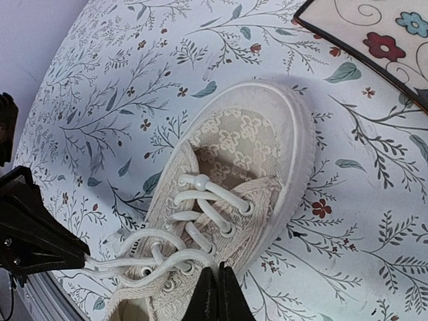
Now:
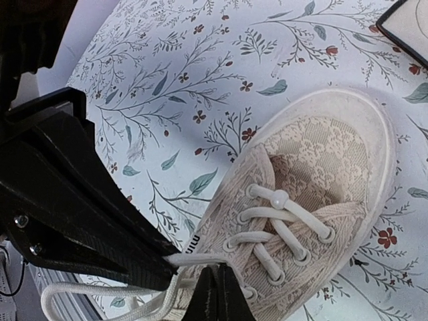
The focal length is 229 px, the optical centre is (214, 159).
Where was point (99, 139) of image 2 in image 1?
[65, 157]
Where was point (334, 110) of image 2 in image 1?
[242, 101]
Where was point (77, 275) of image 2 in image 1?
[61, 288]
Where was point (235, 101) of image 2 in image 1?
[173, 107]
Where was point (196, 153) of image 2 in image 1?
[145, 157]
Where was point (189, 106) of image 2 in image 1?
[137, 117]
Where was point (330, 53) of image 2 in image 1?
[254, 51]
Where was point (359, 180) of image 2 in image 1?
[270, 157]
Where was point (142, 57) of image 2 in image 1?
[95, 77]
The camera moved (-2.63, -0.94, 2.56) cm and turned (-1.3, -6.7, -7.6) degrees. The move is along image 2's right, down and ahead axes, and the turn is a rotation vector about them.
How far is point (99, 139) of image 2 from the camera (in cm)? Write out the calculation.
Match in image 1: (65, 157)
Lens distortion: too large to triangulate
Depth ~ 30.5 cm
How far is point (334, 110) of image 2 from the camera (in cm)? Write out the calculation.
Match in image 1: (242, 101)
Lens distortion: too large to triangulate
Depth ~ 11.1 cm
